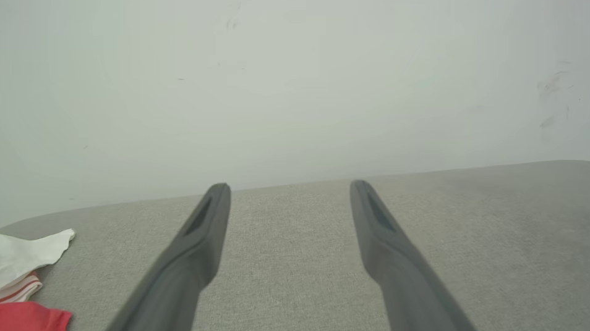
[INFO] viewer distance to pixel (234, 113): 24.5 in
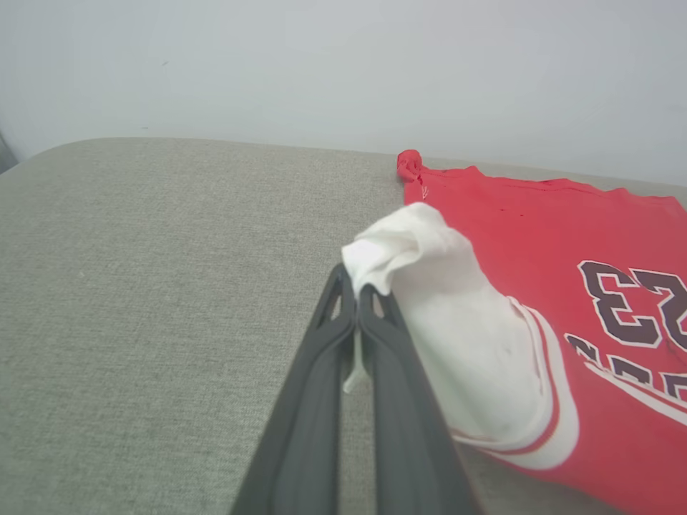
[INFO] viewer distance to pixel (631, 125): 22.5 in
